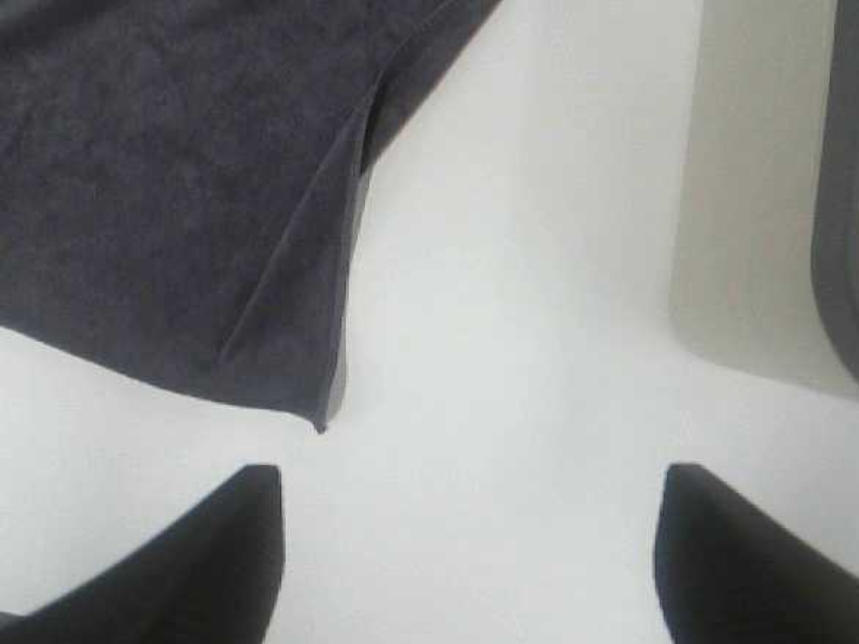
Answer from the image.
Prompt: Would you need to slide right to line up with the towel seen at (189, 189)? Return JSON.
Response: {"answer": false}

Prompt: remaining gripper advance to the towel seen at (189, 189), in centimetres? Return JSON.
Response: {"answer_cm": 28.9}

